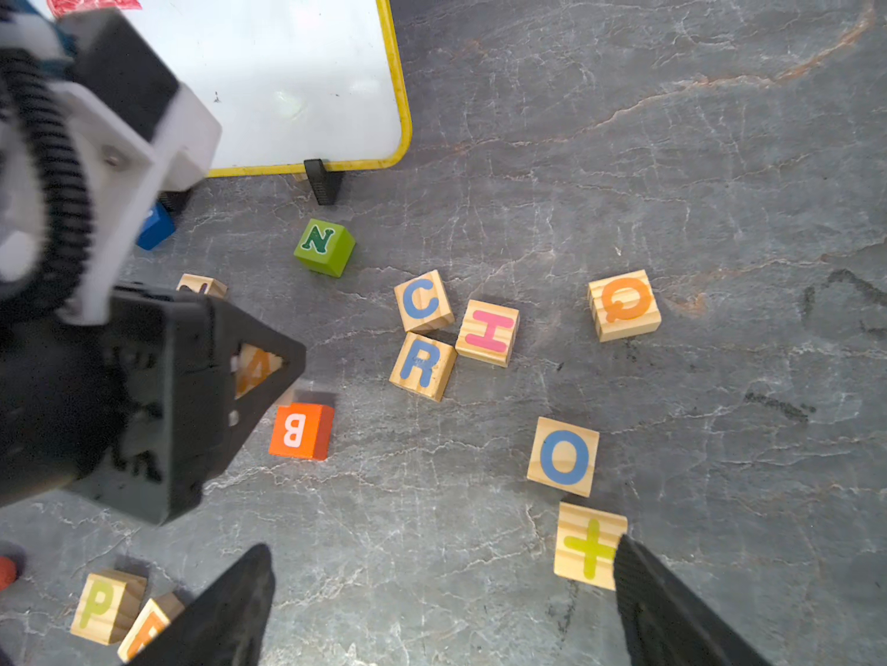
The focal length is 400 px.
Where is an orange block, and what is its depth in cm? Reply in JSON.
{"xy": [304, 422], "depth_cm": 23.1}
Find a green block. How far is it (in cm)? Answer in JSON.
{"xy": [323, 251], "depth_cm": 26.4}
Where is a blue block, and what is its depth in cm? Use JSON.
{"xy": [159, 226], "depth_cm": 32.3}
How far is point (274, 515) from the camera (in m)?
0.234
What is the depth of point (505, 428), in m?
0.218
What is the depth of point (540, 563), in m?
0.194
